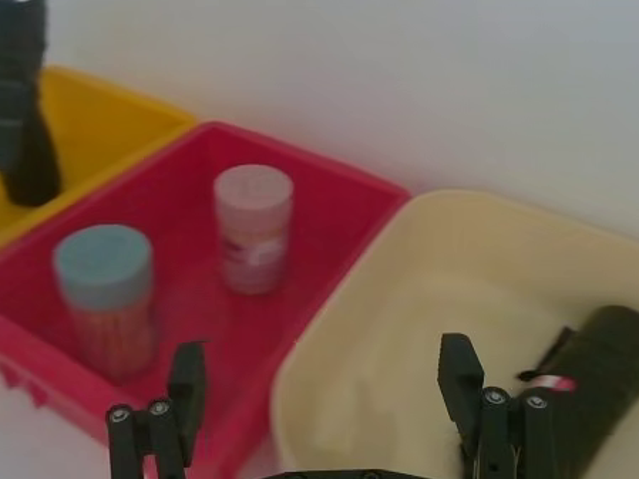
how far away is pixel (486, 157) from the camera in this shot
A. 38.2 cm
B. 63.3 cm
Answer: A.
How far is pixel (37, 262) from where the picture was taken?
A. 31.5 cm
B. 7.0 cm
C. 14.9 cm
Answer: A.
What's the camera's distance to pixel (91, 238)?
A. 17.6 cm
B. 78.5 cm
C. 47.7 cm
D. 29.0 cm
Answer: D.
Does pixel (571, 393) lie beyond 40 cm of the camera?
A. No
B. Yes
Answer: A.
